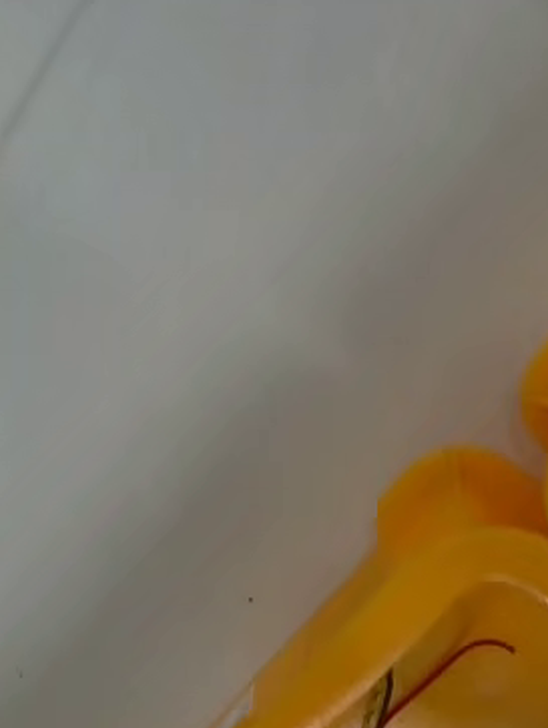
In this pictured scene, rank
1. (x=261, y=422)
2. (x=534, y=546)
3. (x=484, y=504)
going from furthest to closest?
(x=261, y=422) > (x=484, y=504) > (x=534, y=546)

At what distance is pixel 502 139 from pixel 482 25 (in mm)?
30

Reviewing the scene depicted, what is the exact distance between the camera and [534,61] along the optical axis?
8.23 inches

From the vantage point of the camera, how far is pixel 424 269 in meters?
0.228

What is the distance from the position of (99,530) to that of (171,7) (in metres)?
0.159

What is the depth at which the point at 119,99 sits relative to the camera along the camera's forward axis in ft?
0.724

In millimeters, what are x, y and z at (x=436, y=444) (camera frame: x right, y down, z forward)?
(51, 25, 244)

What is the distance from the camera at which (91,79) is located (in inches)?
8.66

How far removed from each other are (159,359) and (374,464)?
7.4 cm

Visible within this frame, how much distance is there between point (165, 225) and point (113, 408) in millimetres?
59

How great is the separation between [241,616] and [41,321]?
118 millimetres

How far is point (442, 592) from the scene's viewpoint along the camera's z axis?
0.185 meters

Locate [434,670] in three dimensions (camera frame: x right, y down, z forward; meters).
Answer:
(0.055, 0.106, 0.267)

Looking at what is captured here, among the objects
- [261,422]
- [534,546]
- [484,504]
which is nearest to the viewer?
[534,546]

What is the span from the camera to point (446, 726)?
0.898 feet

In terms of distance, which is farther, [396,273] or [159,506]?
[159,506]

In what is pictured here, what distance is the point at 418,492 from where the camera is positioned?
0.790 ft

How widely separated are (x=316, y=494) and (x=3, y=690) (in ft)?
0.466

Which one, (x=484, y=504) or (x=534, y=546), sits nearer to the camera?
(x=534, y=546)

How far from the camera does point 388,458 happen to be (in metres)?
0.247

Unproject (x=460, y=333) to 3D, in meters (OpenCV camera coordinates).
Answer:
(0.055, -0.009, 0.233)

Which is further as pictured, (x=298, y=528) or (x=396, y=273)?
(x=298, y=528)

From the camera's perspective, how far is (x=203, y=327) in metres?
0.237
